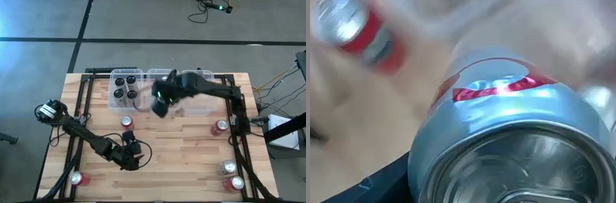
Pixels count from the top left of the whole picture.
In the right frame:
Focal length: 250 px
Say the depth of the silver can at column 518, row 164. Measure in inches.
2.9in
